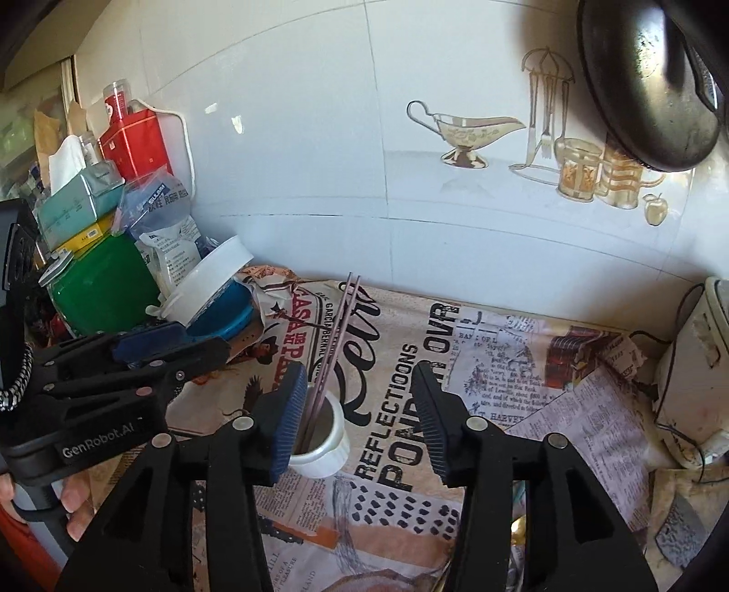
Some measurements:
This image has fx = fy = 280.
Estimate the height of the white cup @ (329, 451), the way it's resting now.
It's 9.4 cm tall.
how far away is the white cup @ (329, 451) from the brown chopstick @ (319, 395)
My estimate is 6.0 cm.
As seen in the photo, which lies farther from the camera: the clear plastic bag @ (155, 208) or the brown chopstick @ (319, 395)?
The clear plastic bag is the farther one.
